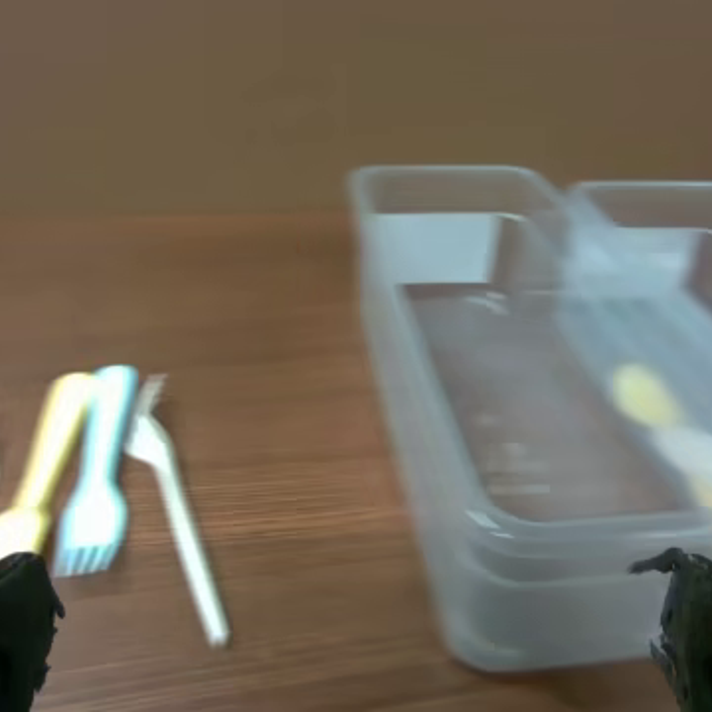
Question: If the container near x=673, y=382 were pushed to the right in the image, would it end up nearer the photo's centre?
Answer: No.

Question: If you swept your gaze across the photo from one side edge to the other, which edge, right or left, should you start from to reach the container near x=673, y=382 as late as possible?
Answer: Left.

